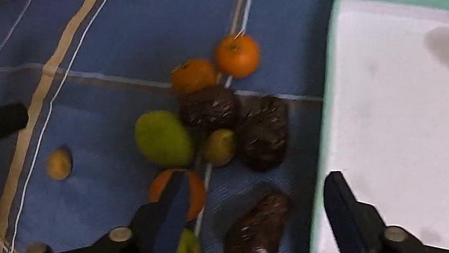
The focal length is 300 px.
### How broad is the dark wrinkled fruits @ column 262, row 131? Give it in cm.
3.5

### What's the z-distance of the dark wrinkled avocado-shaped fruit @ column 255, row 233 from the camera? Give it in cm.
16.1

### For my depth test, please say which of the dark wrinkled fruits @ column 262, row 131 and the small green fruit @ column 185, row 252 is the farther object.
dark wrinkled fruits

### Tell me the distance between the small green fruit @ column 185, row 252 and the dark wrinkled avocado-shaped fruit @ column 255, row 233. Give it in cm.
4.5

